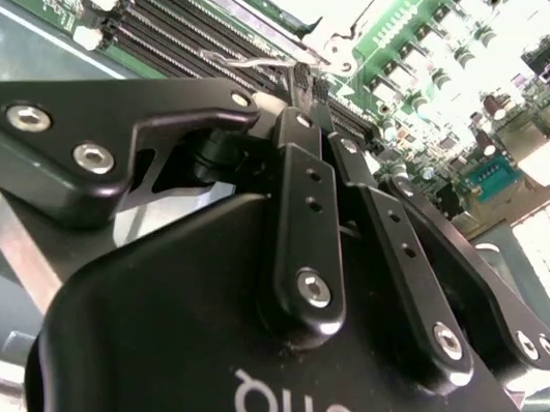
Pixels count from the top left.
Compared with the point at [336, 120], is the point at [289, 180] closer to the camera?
yep
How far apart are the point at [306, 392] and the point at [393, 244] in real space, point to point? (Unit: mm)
around 43 mm
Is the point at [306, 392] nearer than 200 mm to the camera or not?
yep
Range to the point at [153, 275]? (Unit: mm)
around 67 mm
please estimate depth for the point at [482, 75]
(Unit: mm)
around 196 mm
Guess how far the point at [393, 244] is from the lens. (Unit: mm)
around 95 mm
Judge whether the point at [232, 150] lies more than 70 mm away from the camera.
yep
